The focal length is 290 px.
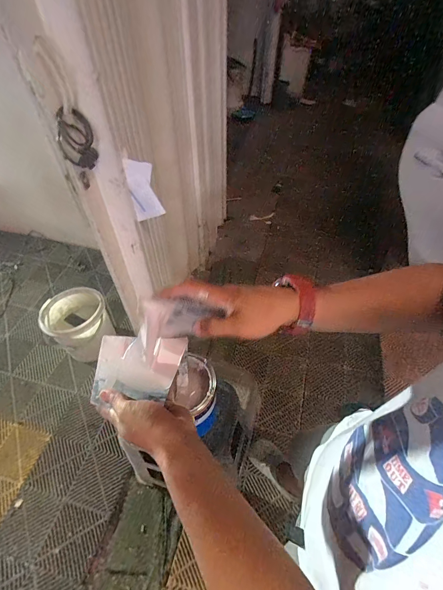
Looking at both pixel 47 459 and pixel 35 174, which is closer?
pixel 47 459

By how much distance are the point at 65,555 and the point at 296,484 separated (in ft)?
2.931

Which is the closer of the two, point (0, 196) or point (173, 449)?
point (173, 449)

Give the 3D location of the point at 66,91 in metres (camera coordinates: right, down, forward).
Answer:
(-0.312, -0.414, 0.593)

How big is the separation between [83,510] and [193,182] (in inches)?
61.22

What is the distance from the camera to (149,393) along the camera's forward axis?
15.85 inches

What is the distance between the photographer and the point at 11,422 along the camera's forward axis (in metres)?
1.410

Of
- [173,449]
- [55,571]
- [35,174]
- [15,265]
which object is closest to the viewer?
[173,449]

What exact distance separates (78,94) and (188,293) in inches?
22.75

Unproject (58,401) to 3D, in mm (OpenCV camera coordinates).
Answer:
(-774, 501, 1457)

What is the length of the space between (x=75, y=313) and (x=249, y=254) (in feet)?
3.951

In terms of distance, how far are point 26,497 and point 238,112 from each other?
6.225 ft

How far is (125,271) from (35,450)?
973 mm

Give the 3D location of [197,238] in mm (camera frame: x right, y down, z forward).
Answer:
(-143, -354, 1804)

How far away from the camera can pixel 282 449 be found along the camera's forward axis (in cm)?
129.2

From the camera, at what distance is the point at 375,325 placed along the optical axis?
401mm

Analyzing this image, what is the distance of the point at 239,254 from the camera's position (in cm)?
215.4

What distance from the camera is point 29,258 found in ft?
6.683

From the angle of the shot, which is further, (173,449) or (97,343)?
(97,343)

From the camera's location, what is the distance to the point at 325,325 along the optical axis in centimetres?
39.8

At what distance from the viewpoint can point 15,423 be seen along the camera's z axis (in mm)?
1410

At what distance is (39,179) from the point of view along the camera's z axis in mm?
1811

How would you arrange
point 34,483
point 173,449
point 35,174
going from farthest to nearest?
point 35,174 > point 34,483 > point 173,449
